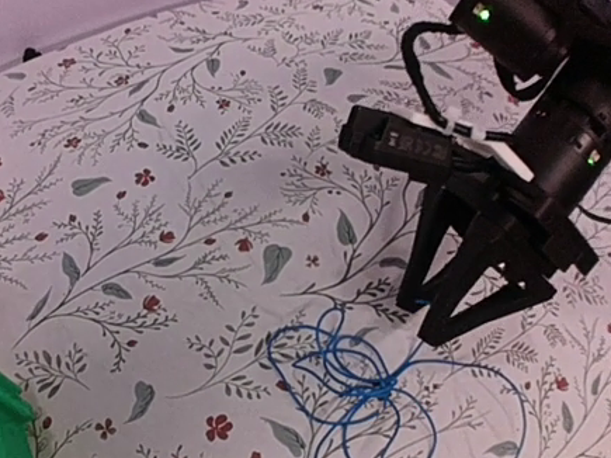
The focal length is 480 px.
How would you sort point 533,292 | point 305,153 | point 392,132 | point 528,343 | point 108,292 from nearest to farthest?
point 392,132 < point 533,292 < point 108,292 < point 528,343 < point 305,153

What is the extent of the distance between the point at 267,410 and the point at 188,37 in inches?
15.36

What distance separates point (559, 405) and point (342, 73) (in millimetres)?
361

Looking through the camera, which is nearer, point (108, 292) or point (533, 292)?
point (533, 292)

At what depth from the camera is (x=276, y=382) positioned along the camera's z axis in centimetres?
28.3

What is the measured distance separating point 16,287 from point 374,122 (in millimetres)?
261

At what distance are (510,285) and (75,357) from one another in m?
0.270

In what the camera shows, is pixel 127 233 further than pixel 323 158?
No

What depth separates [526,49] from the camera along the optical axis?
227mm

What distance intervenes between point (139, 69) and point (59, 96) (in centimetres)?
8.3

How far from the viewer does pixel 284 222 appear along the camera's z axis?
35.3cm

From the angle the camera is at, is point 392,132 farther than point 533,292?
No

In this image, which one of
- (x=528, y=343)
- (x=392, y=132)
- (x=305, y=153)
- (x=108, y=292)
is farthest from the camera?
(x=305, y=153)

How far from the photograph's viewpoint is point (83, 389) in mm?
261

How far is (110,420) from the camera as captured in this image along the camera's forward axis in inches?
9.94

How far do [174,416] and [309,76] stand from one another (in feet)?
1.107

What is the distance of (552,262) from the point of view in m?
0.232

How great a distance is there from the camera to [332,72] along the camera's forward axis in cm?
46.8

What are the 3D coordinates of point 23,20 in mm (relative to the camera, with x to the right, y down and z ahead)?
(-302, -234, 426)

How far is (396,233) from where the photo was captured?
36.2cm

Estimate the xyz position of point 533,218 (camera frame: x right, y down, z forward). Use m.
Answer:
(0.112, -0.006, 0.219)

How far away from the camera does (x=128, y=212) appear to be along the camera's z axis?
1.114 feet

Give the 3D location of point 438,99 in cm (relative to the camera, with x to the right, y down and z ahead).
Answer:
(13.7, -13.4, 46.9)
